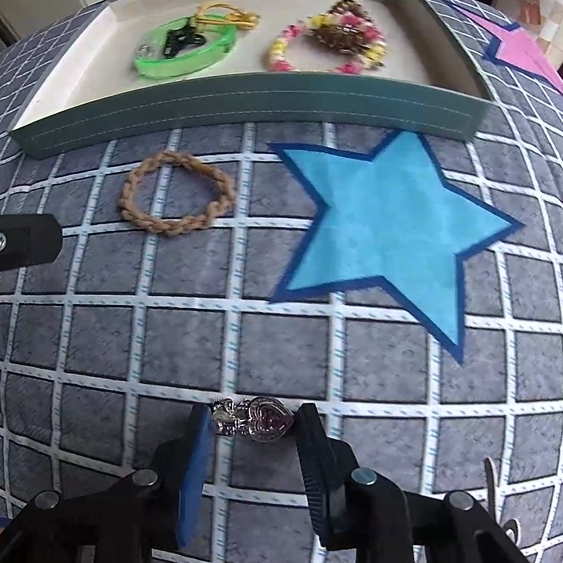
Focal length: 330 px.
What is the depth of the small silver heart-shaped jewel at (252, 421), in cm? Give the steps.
Physical size ~ 1.6 cm
Opposite edges: (252, 398), (252, 440)
Size in the image = 440 - 398 = 42 px
Depth = focal length * physical size / size in the image = 330 * 1.6 / 42 = 12.6 cm
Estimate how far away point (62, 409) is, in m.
0.144
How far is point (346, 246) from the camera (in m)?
0.140
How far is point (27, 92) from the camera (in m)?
0.213
